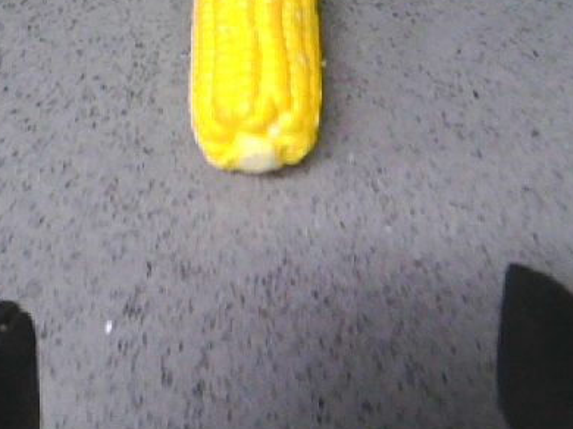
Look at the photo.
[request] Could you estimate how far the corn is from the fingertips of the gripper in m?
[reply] approx. 0.151 metres
